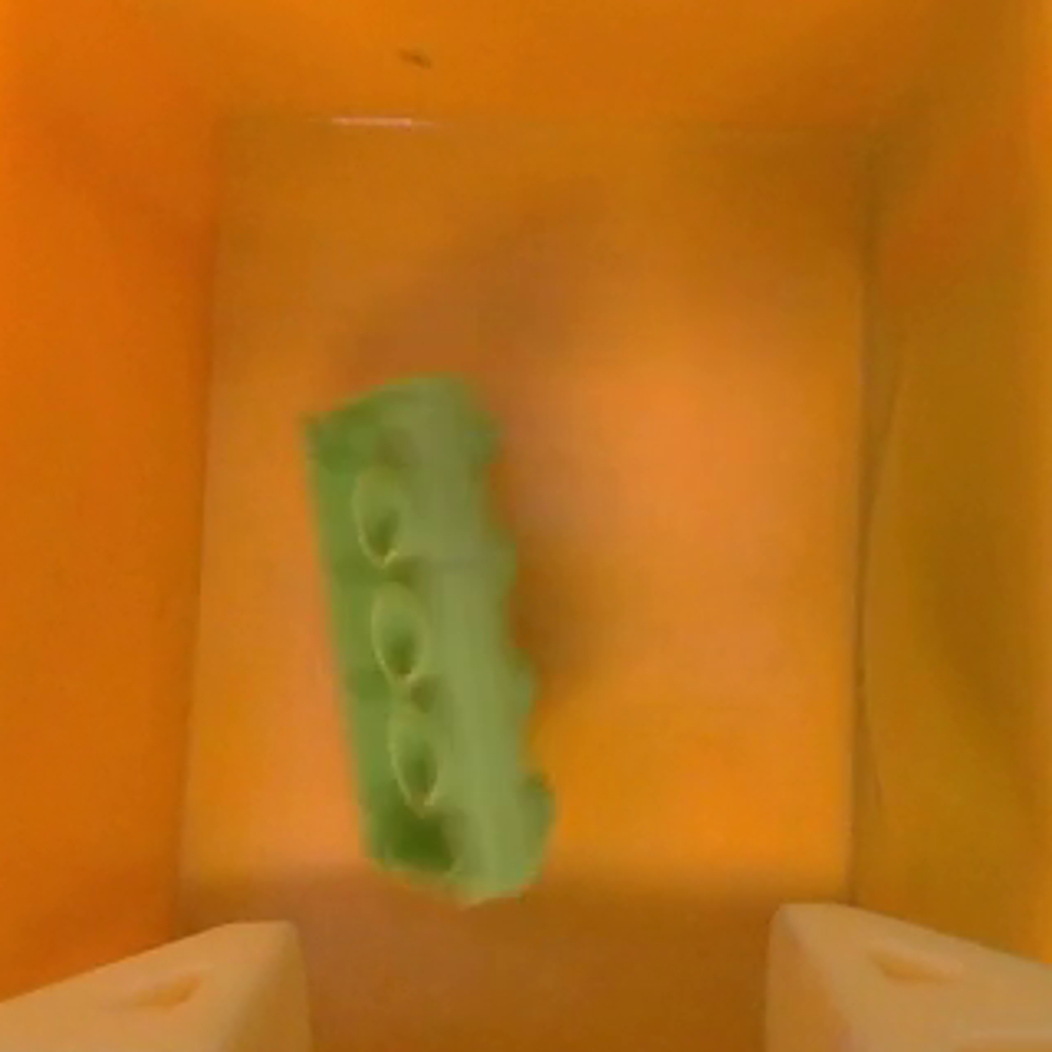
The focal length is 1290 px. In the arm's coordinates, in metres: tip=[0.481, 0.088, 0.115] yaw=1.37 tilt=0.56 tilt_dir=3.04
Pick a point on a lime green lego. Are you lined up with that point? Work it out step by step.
Lime green lego: at (438, 688)
Going straight down, the gripper lands at: (567, 829)
Offset right in the picture: about -0.016 m
Offset up in the picture: about 0.018 m
Picture right, in the arm's axes = (cos(yaw), sin(yaw)) = (cos(1.37), sin(1.37)) = (0.199, 0.980)
Picture up, in the arm's axes = (-sin(yaw), cos(yaw)) = (-0.980, 0.199)
Move = offset right * picture right + offset up * picture up = -0.016 * (0.199, 0.980) + 0.018 * (-0.980, 0.199) = (-0.021, -0.012) m
Target = tip + move = (0.481, 0.088) + (-0.021, -0.012) = (0.460, 0.076) m
Length of the move = sqrt((-0.021)^2 + (-0.012)^2) = 0.024 m
Lined up (within 0.02 m)? 0.024 >= 0.02, so no
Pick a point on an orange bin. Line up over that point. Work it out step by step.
Orange bin: at (688, 103)
Going straight down, the gripper lands at: (567, 829)
Offset right in the picture: about 0.019 m
Offset up in the picture: about 0.098 m
Picture right, in the arm's axes = (cos(yaw), sin(yaw)) = (cos(1.37), sin(1.37)) = (0.199, 0.980)
Picture up, in the arm's axes = (-sin(yaw), cos(yaw)) = (-0.980, 0.199)
Move = offset right * picture right + offset up * picture up = 0.019 * (0.199, 0.980) + 0.098 * (-0.980, 0.199) = (-0.092, 0.038) m
Target = tip + move = (0.481, 0.088) + (-0.092, 0.038) = (0.389, 0.126) m
Length of the move = sqrt((-0.092)^2 + 0.038^2) = 0.100 m
Lined up before moving (within 0.02 m)? 0.100 >= 0.02, so no
